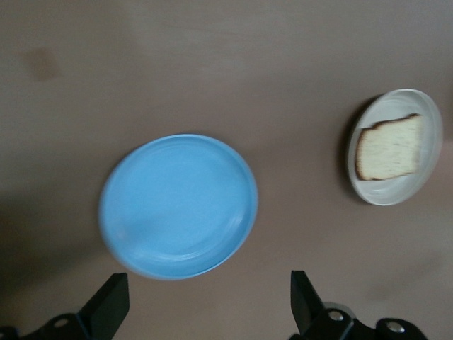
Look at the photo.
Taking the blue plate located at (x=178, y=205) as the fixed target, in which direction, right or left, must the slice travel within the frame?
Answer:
left
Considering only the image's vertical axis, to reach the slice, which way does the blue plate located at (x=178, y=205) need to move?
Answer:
up
